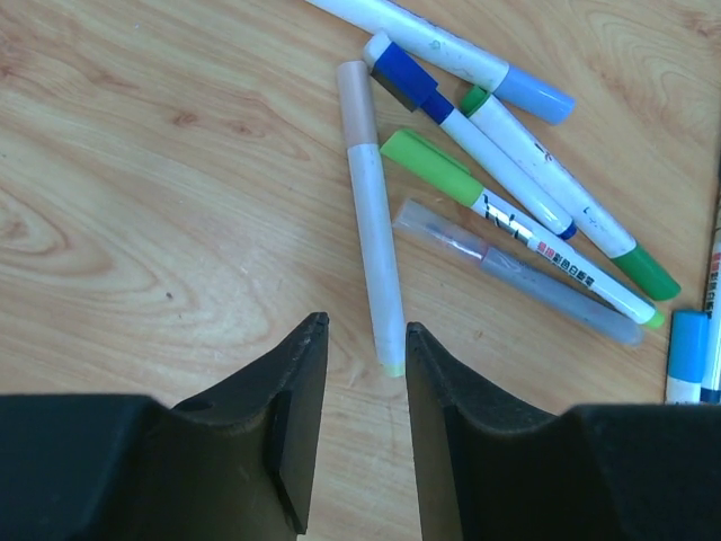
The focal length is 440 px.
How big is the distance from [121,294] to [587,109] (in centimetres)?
20.5

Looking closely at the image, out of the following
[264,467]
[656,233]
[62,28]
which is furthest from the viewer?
[656,233]

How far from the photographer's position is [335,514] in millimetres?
196

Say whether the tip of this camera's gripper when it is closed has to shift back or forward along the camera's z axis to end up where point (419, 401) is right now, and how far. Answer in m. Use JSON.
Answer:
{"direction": "back", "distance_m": 0.047}

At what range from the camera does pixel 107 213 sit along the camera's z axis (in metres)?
0.170

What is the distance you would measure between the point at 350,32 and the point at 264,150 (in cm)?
5.7

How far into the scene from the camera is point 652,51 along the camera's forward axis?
180mm

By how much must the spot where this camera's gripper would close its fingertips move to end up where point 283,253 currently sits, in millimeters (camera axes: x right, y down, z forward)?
(-33, -27, 29)

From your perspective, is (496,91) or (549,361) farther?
(549,361)

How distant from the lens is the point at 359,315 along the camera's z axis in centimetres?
18.5

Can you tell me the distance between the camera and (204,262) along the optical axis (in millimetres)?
176

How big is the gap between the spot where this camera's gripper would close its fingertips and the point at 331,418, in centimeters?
6.2

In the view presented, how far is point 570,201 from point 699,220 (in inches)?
2.68

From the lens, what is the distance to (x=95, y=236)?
0.559 feet

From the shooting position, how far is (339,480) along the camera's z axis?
194 millimetres

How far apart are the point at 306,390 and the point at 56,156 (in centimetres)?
14.1

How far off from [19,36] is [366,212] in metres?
0.141

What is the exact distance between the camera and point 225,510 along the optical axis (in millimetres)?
56

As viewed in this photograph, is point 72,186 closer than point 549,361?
Yes

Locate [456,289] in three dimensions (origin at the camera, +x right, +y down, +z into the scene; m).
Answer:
(0.038, 0.006, 0.187)

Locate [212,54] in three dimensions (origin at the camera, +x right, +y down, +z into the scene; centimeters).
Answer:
(-5.9, -8.3, 16.5)

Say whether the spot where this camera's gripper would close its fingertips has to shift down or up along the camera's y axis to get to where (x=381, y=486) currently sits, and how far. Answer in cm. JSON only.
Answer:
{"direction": "down", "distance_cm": 7.7}

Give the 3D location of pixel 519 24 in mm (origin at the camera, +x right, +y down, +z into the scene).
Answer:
(61, -100, 174)

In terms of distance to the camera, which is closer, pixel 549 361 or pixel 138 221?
pixel 138 221

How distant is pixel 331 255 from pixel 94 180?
9.6cm

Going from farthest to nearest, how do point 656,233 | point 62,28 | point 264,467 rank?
point 656,233, point 62,28, point 264,467

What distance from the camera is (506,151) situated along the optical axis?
172 millimetres
